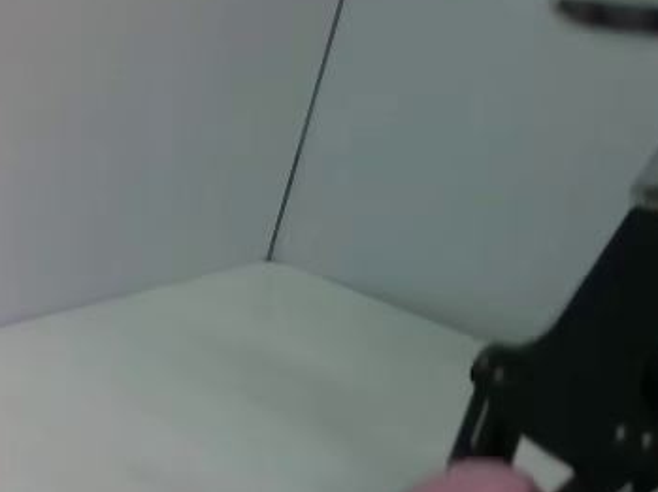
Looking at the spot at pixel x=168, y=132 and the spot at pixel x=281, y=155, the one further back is the spot at pixel x=281, y=155.
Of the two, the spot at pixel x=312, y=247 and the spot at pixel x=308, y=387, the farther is the spot at pixel x=312, y=247.
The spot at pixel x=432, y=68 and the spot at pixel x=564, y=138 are 10.7 centimetres apart.
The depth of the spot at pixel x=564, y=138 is 81.7 centimetres.
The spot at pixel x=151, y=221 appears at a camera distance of 71.6 centimetres.
